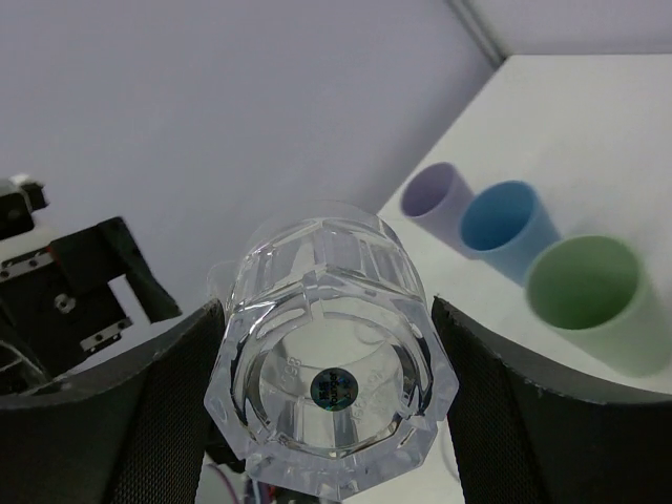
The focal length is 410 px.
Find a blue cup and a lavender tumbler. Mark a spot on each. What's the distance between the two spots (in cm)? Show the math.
Blue cup: at (507, 228), depth ≈ 46.4 cm
Lavender tumbler: at (431, 188), depth ≈ 55.9 cm
Difference in the image plane ≈ 8.8 cm
Depth difference = 55.9 - 46.4 = 9.5 cm
Total distance = √(difference in the image plane² + depth difference²) = √(8.8² + 9.5²) = 12.9 cm
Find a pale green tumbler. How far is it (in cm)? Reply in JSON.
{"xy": [589, 289], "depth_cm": 36.6}
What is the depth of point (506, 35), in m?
0.742
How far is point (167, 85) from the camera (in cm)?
65.4
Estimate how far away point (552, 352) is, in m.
0.428
